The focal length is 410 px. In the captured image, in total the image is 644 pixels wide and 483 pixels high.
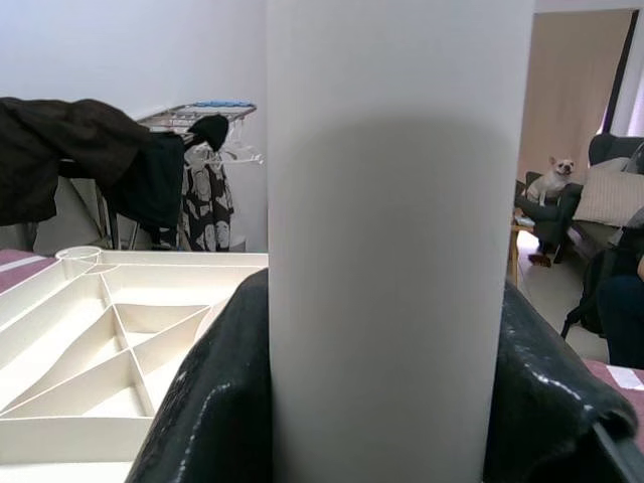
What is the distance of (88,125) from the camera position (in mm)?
839

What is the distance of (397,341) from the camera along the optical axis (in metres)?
0.053

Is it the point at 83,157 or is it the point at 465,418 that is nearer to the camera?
the point at 465,418

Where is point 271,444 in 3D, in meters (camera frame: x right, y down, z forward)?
(-0.008, 0.031, 0.060)

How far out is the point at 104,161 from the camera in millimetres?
851

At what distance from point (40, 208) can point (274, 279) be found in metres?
0.931

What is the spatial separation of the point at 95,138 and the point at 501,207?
0.950 m

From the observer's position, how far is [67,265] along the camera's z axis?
0.407 metres

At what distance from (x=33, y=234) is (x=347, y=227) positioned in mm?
1152

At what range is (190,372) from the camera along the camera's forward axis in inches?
2.24

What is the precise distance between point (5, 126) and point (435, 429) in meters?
0.950

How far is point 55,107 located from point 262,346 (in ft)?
3.182

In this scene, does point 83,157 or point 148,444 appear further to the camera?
point 83,157

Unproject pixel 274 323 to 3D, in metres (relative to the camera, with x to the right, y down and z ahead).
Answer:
(-0.007, 0.013, 0.060)

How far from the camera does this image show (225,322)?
0.065 meters

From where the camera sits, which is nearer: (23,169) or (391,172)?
(391,172)

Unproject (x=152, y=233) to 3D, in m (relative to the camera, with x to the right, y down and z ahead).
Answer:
(-0.417, -0.010, 0.992)

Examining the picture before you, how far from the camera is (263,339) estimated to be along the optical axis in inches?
2.43

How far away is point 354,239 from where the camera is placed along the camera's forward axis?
0.053 metres

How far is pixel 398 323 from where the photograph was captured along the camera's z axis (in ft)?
0.173
